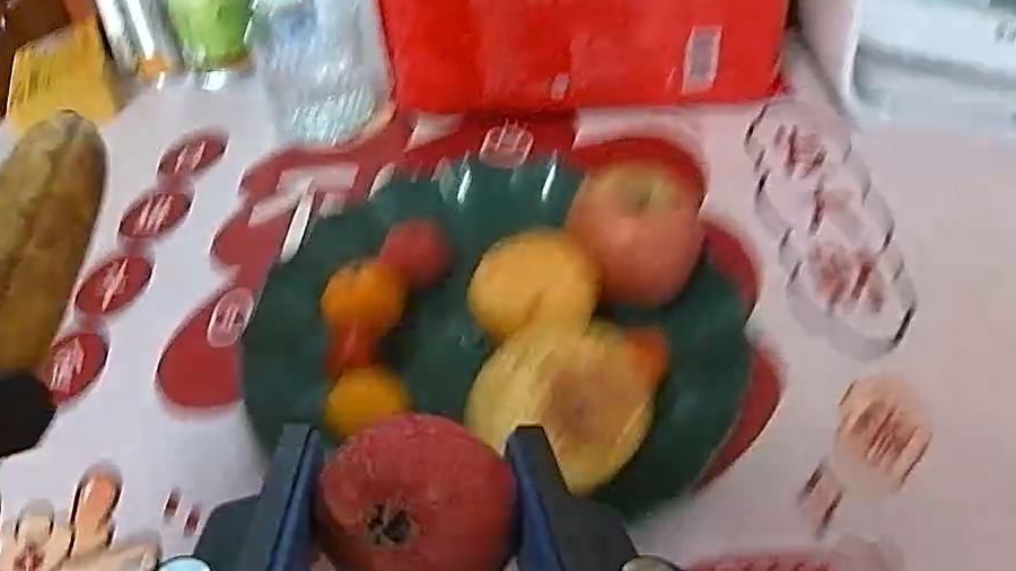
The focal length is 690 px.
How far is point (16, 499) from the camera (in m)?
0.31
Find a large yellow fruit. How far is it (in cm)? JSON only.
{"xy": [537, 274], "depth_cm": 29.3}
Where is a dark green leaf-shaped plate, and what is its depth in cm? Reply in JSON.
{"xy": [438, 345], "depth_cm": 33.7}
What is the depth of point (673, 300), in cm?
32.1
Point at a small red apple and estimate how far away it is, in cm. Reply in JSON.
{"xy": [632, 213], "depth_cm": 30.4}
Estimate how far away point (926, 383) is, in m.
0.27
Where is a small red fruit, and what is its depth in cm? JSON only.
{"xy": [419, 248], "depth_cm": 35.5}
